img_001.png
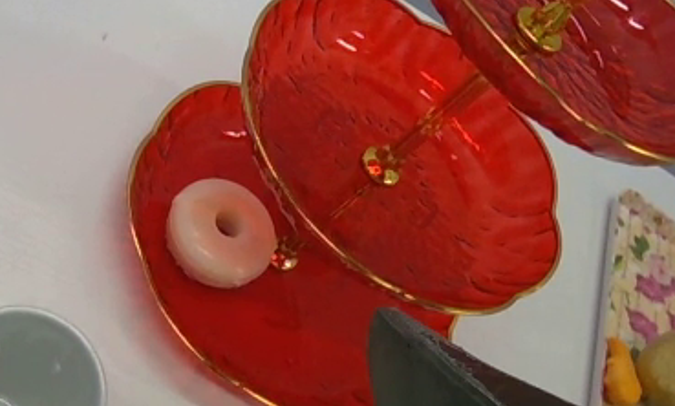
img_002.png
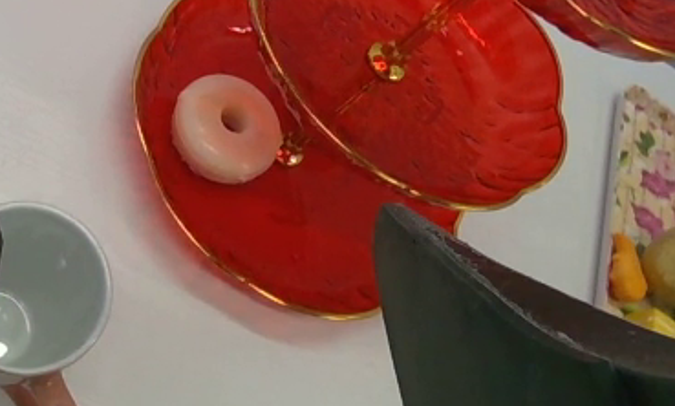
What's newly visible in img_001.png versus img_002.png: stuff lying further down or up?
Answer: Up.
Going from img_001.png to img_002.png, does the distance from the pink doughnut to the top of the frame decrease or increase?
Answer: Decrease.
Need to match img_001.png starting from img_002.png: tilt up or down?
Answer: Up.
